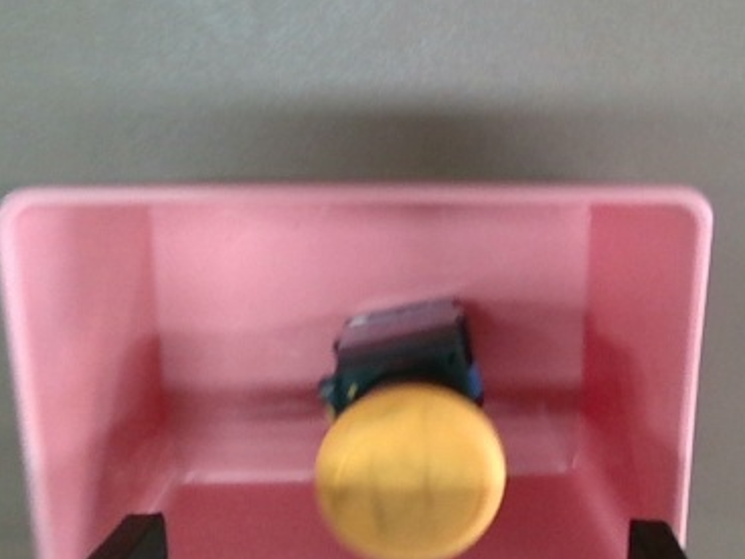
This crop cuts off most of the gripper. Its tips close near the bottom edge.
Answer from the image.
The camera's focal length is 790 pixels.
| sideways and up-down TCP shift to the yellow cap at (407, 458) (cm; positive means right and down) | [0, -2] |
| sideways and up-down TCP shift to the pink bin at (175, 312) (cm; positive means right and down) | [-7, -4] |
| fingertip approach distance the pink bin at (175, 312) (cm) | 7 |
